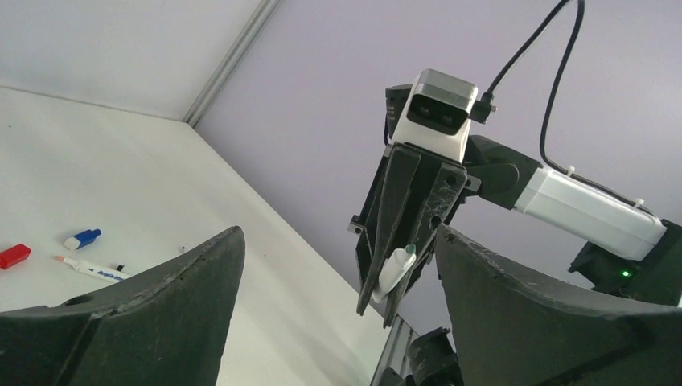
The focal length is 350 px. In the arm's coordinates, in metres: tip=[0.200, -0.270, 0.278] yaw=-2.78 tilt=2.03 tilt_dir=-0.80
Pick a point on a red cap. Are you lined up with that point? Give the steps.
Red cap: at (15, 255)
Where the gripper would land if it went straight down: below the picture
Gap right in the picture ≈ -0.186 m
Gap up in the picture ≈ 0.155 m
Picture right, in the arm's axes = (cos(yaw), sin(yaw)) = (cos(-2.78), sin(-2.78)) = (-0.935, -0.354)
Picture up, in the arm's axes = (-sin(yaw), cos(yaw)) = (0.354, -0.935)
Move = gap right · picture right + gap up · picture up = -0.186 · (-0.935, -0.354) + 0.155 · (0.354, -0.935) = (0.229, -0.079) m
New position = tip + move = (0.200, -0.270) + (0.229, -0.079) = (0.429, -0.349) m
Distance to move = √(0.229² + (-0.079)²) = 0.242 m
Lined up (within 0.02 m)? 0.242 ≥ 0.02, so no
